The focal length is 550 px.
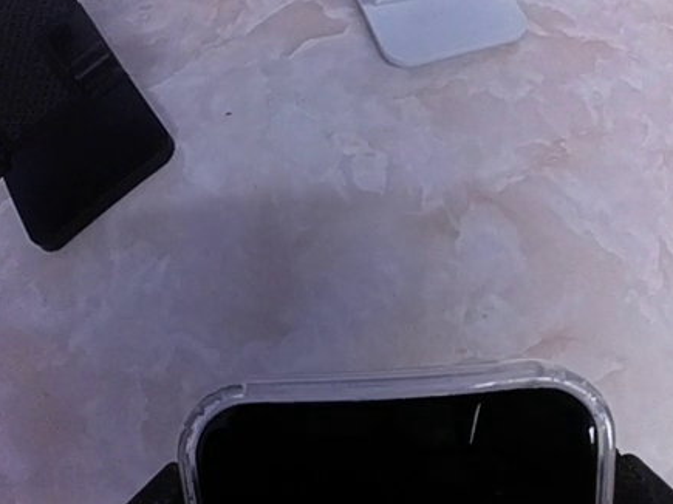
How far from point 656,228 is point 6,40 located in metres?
0.246

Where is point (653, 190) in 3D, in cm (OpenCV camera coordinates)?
(12.5, -2.3, 19.1)

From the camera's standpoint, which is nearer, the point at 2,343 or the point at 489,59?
the point at 2,343

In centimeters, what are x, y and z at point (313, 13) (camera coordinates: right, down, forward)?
(-1.2, -10.5, 22.7)

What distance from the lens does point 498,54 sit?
0.214m

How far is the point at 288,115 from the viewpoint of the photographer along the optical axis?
21.1 centimetres

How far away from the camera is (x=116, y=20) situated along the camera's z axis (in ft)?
0.773

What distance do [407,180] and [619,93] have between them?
0.103m

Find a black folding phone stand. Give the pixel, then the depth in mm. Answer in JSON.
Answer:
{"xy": [30, 84], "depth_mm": 166}

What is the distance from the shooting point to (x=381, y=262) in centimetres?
19.0

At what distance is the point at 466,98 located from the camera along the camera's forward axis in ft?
0.684

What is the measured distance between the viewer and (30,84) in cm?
16.6

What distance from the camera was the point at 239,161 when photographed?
206 millimetres

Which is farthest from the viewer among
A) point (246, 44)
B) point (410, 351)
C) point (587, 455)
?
point (246, 44)

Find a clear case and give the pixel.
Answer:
(393, 470)

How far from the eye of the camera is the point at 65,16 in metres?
0.160

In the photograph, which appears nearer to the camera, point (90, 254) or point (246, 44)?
point (90, 254)

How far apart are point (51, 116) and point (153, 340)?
3.51 inches
